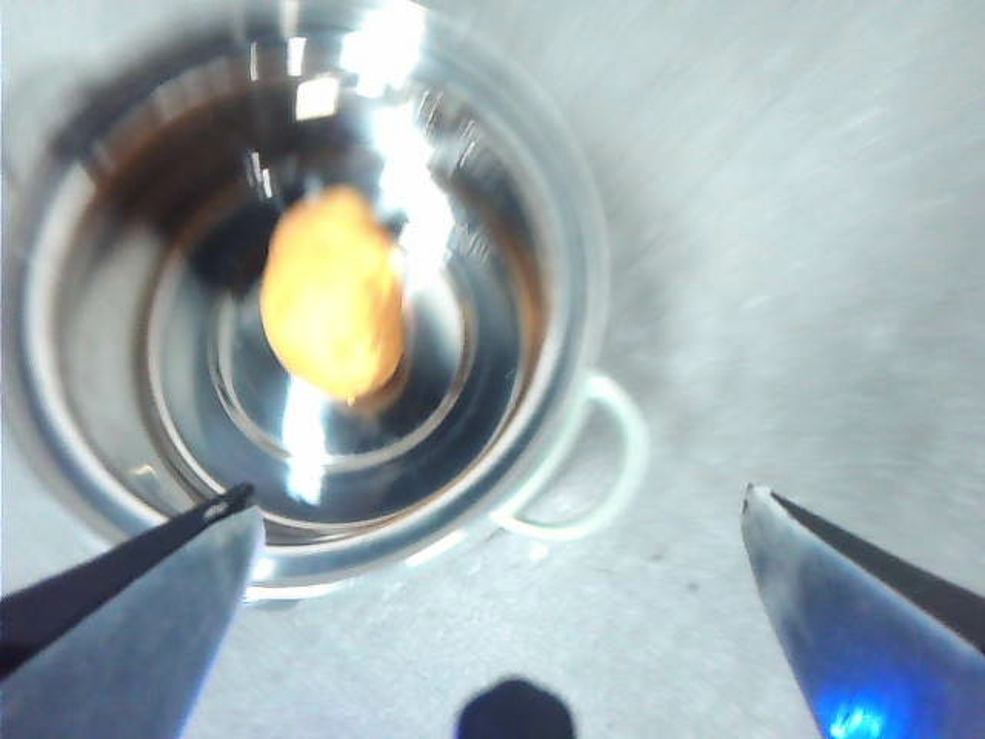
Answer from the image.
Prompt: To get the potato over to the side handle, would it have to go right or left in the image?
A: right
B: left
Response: A

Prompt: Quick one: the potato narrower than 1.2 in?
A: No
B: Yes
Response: A

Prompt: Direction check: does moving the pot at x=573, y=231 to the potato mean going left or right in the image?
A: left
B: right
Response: A

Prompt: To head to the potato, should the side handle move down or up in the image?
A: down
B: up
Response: B

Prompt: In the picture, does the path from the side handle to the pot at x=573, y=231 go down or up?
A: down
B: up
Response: B

